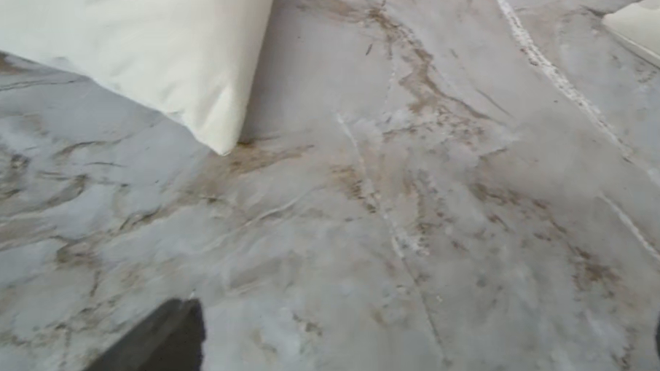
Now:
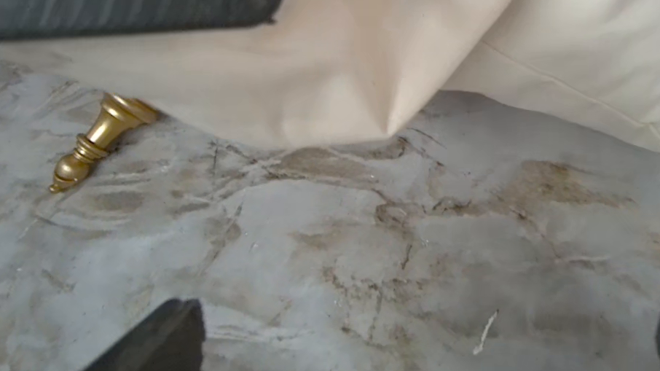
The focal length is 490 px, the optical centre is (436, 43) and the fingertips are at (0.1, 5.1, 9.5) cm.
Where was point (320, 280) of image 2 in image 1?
out of view
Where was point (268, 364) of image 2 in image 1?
out of view
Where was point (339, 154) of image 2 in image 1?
[7, 218]
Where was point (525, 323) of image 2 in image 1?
[222, 288]
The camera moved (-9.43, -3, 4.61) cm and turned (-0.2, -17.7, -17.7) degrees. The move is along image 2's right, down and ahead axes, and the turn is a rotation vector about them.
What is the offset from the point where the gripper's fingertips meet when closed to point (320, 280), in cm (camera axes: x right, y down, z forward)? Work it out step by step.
Match in image 1: out of view, so can't triangulate
Depth ≈ 22.0 cm
Right of the camera ≈ -5.2 cm
Down from the camera ≈ 9.9 cm
From the fingertips = (right, down, depth) - fingertips = (-5.2, 9.9, 22.0) - (0.1, 5.1, 9.5) = (-5.3, 4.8, 12.5) cm
Between the fingers? no
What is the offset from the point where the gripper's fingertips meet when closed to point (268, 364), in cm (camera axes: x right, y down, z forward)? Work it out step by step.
Match in image 1: out of view, so can't triangulate
Depth ≈ 20.2 cm
Right of the camera ≈ -6.9 cm
Down from the camera ≈ 12.3 cm
From the fingertips = (right, down, depth) - fingertips = (-6.9, 12.3, 20.2) - (0.1, 5.1, 9.5) = (-7.0, 7.2, 10.7) cm
Between the fingers? no
